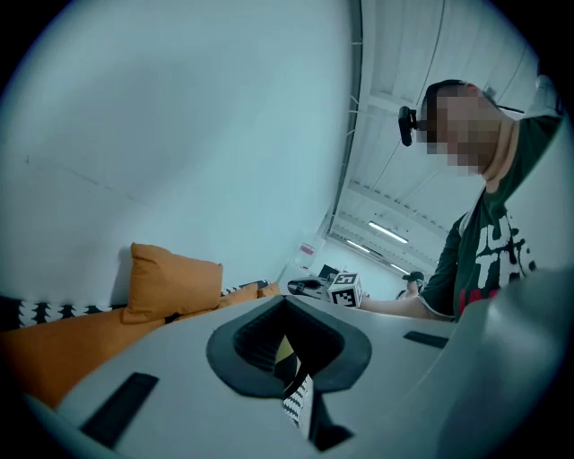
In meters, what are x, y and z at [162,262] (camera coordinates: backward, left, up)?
(-0.234, 0.270, -0.074)

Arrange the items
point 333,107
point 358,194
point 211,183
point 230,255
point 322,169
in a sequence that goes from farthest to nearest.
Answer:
1. point 358,194
2. point 322,169
3. point 333,107
4. point 230,255
5. point 211,183

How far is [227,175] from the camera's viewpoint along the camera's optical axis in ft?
1.268

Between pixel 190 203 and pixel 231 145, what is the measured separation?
0.671 feet

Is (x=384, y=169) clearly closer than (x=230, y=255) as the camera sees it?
No

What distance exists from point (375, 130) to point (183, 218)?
2182 mm

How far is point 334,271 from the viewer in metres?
1.392

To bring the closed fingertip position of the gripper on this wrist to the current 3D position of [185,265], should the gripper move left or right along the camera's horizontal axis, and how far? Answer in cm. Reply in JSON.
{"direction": "left", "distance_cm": 27.3}

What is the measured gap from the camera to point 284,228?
1.050 m

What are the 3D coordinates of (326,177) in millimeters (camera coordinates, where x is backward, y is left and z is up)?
(-1508, -479, 599)

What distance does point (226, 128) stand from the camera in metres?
0.302

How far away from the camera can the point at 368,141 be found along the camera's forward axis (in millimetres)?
1566

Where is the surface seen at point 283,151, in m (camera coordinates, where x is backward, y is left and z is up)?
(-0.588, 0.007, 0.367)

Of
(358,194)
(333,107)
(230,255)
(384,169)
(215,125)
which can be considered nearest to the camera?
(215,125)

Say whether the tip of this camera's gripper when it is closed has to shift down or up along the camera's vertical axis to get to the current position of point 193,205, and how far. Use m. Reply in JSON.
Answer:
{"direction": "up", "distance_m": 0.116}

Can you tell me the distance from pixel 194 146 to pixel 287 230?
0.932m

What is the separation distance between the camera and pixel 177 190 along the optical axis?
0.269m

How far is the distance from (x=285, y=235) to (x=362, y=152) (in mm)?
1875

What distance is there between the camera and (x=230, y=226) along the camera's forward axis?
1.640ft

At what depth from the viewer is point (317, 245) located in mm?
1622

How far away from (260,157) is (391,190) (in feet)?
8.589

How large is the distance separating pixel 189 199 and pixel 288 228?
2.861ft

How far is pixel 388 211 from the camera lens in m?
2.363

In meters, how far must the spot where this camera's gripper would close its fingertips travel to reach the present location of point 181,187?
0.345

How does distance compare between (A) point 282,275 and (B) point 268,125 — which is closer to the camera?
(B) point 268,125

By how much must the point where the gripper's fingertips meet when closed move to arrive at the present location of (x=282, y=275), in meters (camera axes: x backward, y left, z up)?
(-1.404, 0.047, -0.492)

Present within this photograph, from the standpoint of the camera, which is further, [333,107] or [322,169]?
[322,169]
